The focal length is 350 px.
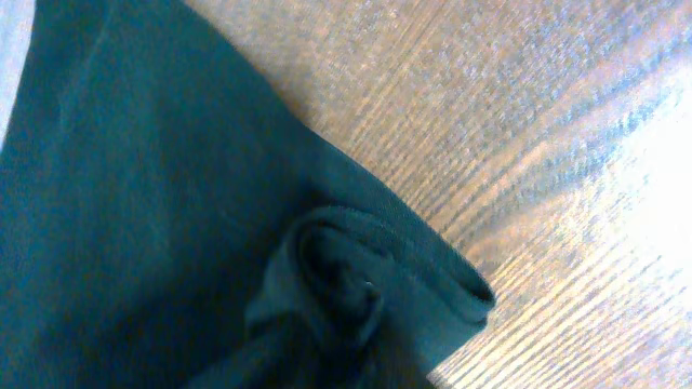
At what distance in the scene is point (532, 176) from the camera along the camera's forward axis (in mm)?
112

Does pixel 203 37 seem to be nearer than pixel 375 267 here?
No

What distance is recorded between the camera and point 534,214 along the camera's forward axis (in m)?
0.113

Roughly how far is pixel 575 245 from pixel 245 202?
123 mm

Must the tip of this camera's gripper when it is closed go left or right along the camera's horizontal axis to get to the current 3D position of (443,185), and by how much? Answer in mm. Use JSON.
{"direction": "right", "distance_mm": 36}

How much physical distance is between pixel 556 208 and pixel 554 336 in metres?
0.042

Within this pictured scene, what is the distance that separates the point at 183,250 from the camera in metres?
0.168

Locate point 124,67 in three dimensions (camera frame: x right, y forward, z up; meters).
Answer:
(-0.109, 0.174, 0.063)

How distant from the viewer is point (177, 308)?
0.174 m

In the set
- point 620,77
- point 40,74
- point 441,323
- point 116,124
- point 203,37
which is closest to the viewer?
point 620,77

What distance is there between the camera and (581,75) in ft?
0.341

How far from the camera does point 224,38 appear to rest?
15.6cm

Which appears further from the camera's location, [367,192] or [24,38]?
[24,38]

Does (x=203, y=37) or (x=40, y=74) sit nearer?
(x=203, y=37)

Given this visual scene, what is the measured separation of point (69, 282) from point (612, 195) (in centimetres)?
27.1

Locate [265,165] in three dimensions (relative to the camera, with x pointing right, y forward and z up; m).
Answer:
(-0.033, 0.148, 0.012)

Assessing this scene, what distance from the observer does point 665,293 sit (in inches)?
3.95

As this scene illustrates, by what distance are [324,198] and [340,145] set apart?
0.022 metres

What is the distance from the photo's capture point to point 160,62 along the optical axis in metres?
0.165

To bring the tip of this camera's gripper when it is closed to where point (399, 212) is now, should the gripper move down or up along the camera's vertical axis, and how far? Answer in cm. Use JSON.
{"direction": "up", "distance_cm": 2.8}

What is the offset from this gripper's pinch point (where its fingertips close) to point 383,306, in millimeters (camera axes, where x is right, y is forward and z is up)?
(15, 30, -5)

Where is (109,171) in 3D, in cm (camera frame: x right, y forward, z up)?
(-12.6, 18.9, 1.2)

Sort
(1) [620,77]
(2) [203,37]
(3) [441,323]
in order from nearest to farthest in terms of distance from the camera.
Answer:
(1) [620,77] → (3) [441,323] → (2) [203,37]

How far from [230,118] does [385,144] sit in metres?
0.070

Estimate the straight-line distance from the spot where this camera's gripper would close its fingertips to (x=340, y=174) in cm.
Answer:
5.8

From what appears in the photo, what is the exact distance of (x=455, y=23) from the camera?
0.117m

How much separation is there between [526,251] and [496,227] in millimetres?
12
